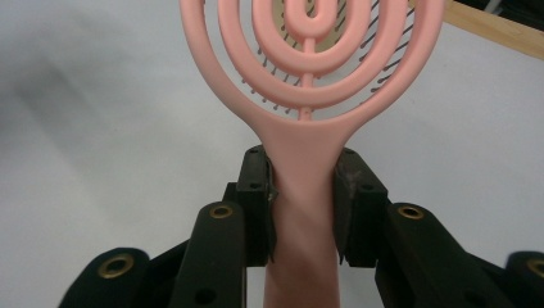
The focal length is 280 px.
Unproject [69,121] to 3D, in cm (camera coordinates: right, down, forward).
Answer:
(-17.9, -2.9, 24.6)

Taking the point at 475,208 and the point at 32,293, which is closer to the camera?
the point at 32,293

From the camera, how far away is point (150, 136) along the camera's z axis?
0.235 meters

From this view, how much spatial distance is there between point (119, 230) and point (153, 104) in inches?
4.64

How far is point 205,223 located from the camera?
6.4 centimetres

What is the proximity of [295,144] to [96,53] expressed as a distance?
0.310 m

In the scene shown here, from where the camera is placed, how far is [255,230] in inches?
2.83

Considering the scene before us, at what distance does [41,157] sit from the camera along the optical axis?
8.86 inches

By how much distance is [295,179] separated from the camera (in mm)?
83

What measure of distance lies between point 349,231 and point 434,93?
24.2cm

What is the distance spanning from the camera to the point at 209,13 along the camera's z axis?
340mm

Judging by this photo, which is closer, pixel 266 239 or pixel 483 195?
pixel 266 239

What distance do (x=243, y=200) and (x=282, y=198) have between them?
17mm

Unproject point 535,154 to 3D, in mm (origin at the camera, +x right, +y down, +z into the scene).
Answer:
(210, 1, 220)

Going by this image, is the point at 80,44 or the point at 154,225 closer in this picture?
the point at 154,225

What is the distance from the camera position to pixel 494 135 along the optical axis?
0.232 meters

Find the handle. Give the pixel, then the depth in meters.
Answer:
[303, 212], 0.084 meters

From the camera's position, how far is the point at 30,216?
0.647 feet
